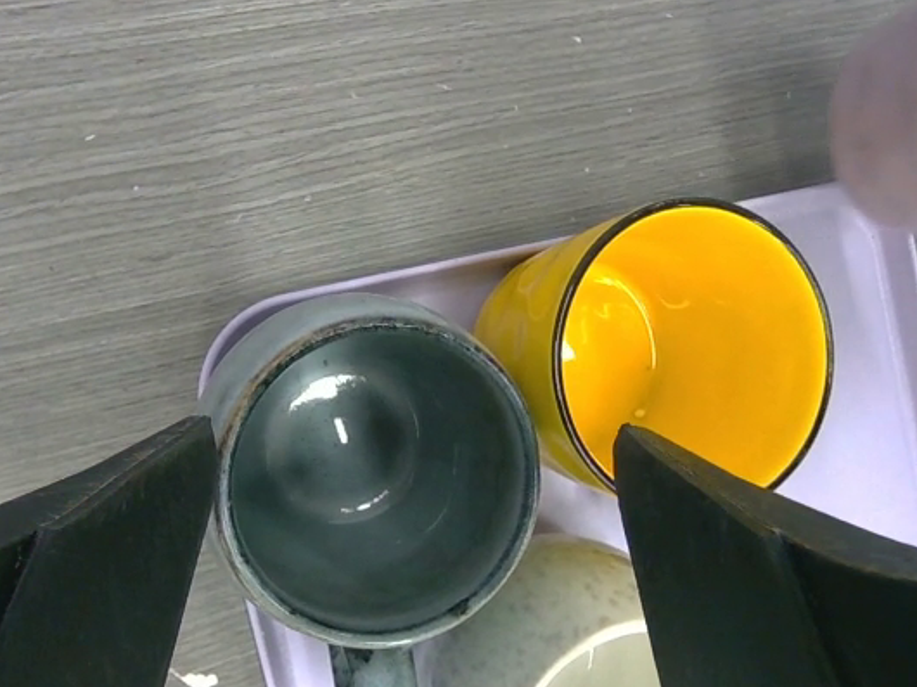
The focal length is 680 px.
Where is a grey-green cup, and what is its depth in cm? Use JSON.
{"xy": [379, 492], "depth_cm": 23.9}
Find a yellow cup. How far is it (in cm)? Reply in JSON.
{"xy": [675, 321], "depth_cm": 24.8}
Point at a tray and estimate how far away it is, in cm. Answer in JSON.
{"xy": [879, 471], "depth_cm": 30.5}
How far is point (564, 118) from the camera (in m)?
0.270
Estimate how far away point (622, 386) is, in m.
0.265
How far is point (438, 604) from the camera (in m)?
0.170
